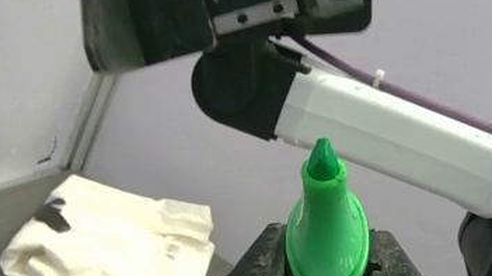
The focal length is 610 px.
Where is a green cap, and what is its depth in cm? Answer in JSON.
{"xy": [328, 223], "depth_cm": 11.1}
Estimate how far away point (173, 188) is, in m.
0.956
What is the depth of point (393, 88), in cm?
43.1
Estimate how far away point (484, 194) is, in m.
0.432
